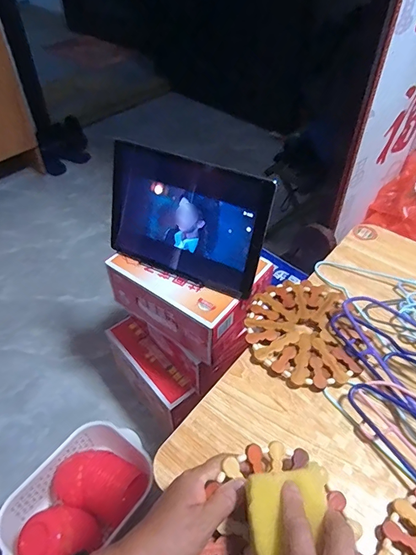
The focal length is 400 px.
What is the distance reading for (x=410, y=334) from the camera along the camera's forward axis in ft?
1.706

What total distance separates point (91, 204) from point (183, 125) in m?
0.637

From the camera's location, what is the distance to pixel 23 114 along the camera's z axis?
1532mm

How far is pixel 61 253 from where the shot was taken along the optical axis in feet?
4.715

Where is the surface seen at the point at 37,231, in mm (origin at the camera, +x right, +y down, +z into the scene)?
(-641, -175, 1496)

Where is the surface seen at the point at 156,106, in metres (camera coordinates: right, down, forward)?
(-0.249, -0.826, 1.904)

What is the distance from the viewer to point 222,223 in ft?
2.192

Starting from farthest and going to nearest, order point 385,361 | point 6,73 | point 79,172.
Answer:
point 79,172, point 6,73, point 385,361

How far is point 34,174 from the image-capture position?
1752 mm

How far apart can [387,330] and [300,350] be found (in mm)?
123

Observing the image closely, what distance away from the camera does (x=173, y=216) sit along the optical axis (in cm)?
70.9

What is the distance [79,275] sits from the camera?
1.344 meters

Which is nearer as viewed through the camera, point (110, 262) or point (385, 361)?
point (385, 361)

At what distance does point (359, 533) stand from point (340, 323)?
0.792ft

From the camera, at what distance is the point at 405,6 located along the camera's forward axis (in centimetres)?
62.5

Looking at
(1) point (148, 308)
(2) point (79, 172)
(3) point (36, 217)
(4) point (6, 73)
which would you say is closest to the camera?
(1) point (148, 308)

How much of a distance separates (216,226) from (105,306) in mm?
675

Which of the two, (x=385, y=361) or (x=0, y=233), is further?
(x=0, y=233)

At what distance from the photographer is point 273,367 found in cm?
49.9

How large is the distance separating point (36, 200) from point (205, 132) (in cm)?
83.1

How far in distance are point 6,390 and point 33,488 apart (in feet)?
1.036

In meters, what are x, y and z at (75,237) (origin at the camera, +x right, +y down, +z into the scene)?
(-0.501, -0.153, 1.501)
